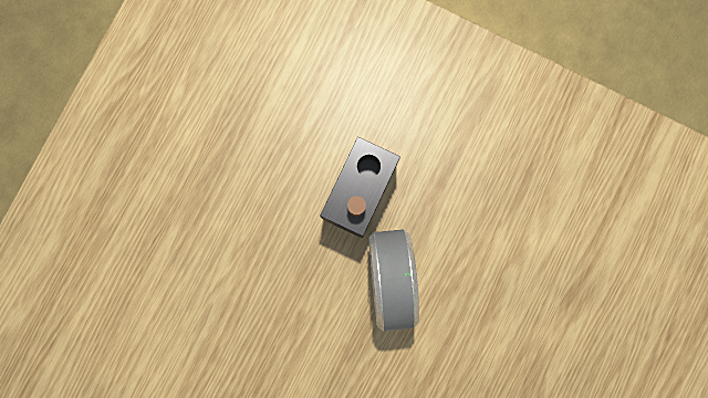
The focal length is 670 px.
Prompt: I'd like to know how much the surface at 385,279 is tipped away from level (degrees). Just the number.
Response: 3

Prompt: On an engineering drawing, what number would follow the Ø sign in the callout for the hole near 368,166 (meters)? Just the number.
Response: 0.02

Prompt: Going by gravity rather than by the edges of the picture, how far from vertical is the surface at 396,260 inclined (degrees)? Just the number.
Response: 67

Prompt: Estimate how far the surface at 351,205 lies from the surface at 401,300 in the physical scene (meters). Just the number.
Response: 0.09

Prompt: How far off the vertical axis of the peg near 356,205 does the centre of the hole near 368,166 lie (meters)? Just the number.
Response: 0.04

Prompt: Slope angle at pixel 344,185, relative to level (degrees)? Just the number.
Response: 0

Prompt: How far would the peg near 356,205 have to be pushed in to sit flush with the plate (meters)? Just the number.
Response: 0.02

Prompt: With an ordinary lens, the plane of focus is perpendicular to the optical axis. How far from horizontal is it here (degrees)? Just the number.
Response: 5

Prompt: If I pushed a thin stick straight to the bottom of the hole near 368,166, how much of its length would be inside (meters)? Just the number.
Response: 0.03

